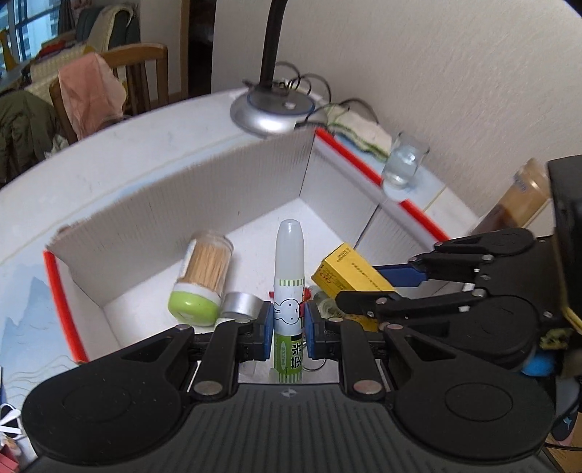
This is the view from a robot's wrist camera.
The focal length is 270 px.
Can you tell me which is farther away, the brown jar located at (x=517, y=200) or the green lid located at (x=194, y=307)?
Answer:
The brown jar
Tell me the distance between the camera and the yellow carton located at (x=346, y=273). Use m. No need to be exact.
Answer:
0.20 m
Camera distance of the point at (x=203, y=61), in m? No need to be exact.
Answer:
2.40 m
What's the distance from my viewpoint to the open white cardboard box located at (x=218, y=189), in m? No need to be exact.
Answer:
0.25 m
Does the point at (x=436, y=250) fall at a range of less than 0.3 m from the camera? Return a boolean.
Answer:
True
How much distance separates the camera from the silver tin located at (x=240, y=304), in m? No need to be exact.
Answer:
0.22 m
